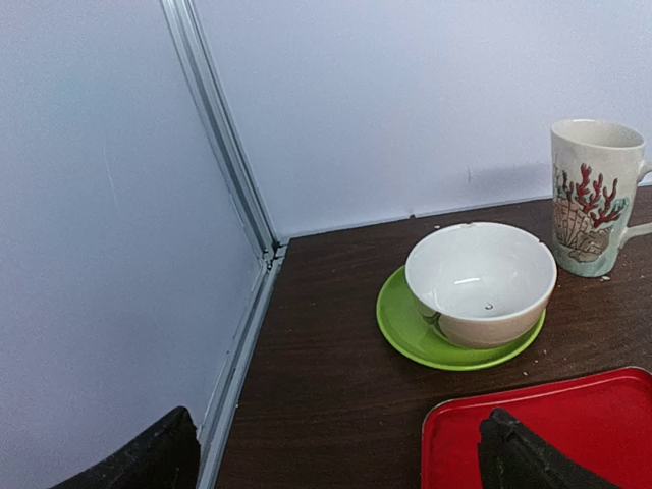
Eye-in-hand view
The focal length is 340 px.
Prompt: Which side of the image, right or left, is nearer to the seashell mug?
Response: Right

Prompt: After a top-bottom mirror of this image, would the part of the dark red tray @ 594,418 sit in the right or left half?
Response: Right

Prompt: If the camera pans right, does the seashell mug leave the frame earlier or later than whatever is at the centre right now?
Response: Later

